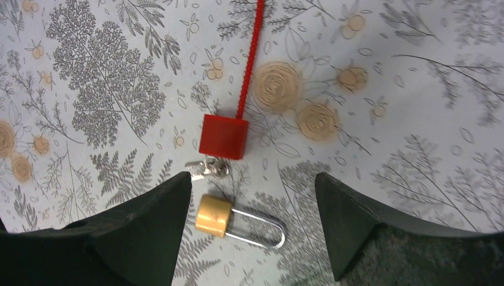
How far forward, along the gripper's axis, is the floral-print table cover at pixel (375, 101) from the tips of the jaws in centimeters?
5.8 cm

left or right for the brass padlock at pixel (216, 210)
Left

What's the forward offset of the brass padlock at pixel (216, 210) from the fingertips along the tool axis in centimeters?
1.0 cm

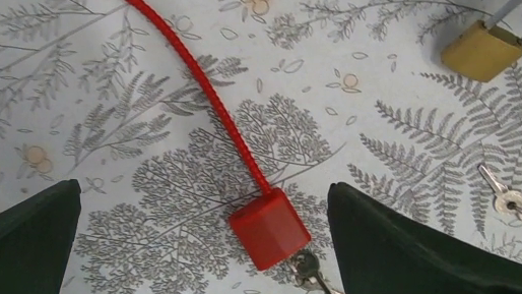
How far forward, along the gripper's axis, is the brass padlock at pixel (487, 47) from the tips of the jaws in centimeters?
9.2 cm

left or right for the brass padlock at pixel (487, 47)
Right

